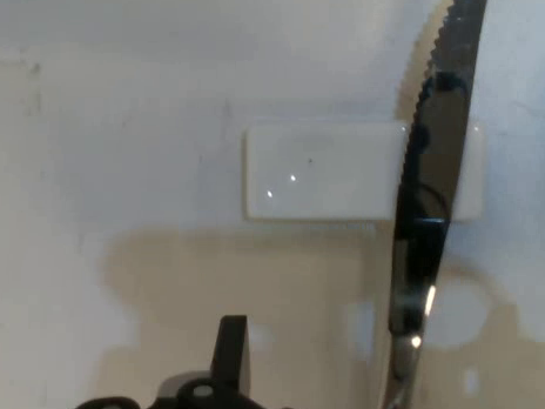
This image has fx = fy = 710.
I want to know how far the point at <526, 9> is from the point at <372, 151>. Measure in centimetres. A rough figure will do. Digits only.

7

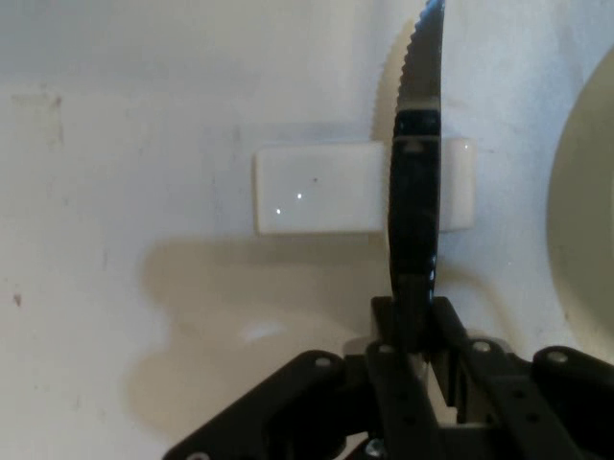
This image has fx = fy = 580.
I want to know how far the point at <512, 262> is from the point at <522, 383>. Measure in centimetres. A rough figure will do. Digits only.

11

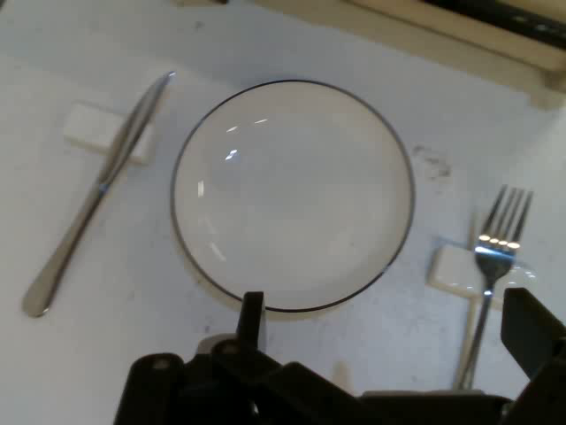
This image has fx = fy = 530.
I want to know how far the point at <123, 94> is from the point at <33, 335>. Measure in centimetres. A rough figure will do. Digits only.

21

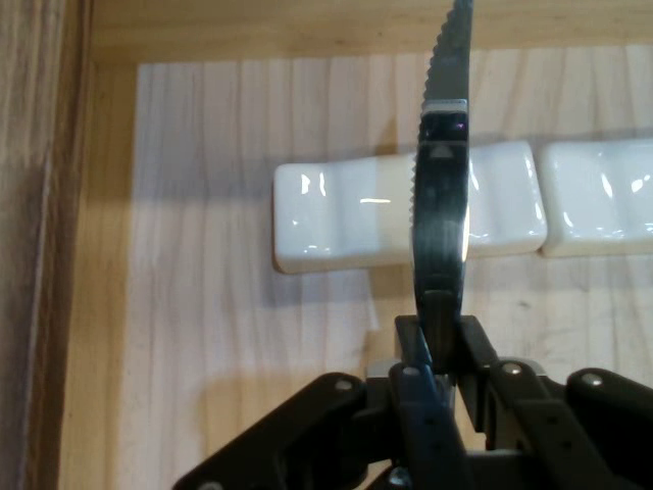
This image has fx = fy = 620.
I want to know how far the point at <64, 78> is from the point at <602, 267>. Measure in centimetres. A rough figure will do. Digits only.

21

